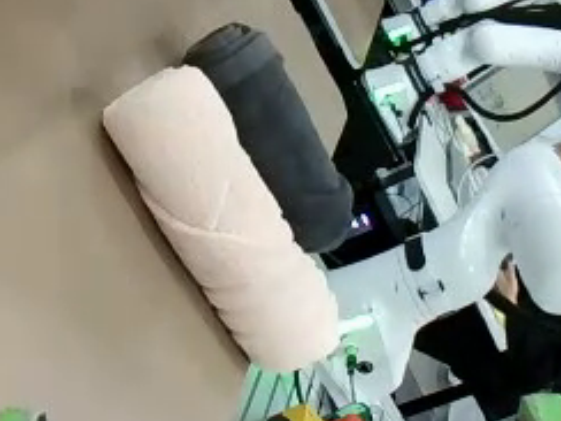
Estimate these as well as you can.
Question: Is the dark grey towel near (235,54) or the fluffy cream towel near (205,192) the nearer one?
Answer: The fluffy cream towel.

